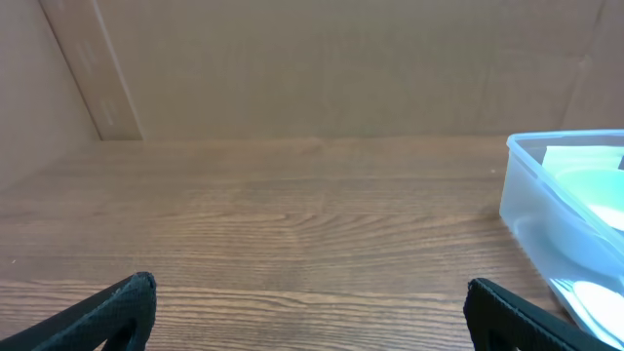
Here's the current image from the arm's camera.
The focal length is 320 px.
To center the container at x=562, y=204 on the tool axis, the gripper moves 0.199 metres right and 0.058 metres down.
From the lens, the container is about 0.250 metres away.
